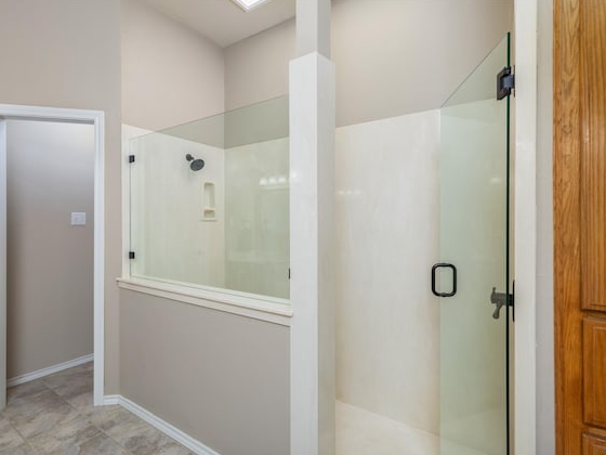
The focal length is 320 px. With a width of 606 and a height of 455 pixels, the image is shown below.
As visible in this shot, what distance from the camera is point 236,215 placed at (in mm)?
2248

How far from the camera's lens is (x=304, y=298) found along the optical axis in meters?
1.40

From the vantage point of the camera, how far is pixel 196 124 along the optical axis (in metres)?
2.43

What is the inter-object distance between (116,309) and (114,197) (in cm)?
81

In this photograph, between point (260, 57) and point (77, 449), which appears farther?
point (260, 57)

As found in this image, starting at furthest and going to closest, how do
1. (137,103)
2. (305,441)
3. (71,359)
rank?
(71,359)
(137,103)
(305,441)

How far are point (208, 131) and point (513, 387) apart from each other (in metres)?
2.30

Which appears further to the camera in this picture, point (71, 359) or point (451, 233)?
point (71, 359)

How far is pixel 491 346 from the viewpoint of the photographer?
139 cm

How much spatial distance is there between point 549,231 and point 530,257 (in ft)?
0.29

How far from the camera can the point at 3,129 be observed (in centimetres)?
222

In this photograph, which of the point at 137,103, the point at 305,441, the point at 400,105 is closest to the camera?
the point at 305,441

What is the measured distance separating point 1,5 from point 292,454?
3.19 metres

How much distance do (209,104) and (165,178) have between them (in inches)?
38.5

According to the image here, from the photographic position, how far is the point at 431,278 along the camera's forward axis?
194 centimetres

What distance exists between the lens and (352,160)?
88.4 inches

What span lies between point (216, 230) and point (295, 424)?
142cm

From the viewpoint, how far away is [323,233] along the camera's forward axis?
1.42m

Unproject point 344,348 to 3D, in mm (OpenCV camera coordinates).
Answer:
(294, 851, 2284)

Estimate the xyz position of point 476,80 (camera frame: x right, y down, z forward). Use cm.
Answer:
(78, -66, 145)

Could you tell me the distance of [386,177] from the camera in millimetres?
2107

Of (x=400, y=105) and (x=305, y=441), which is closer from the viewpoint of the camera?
(x=305, y=441)

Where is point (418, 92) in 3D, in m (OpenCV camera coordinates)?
(0.72, -0.84, 2.01)
